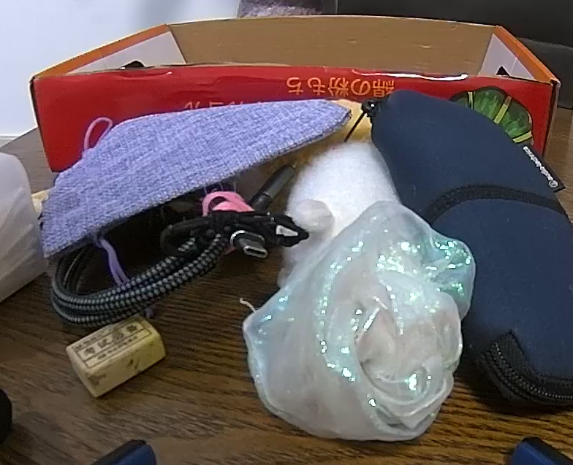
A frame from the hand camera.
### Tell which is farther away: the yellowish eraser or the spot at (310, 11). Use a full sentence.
As for the yellowish eraser and the spot at (310, 11), the farther away is the spot at (310, 11).

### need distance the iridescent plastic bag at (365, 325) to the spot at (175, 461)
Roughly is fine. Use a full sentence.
The iridescent plastic bag at (365, 325) and the spot at (175, 461) are 0.07 m apart.

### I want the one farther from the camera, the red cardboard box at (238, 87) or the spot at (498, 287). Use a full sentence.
Between the red cardboard box at (238, 87) and the spot at (498, 287), the one lying at greater depth is the red cardboard box at (238, 87).

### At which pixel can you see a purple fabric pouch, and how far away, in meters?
(183, 158), 0.23 m

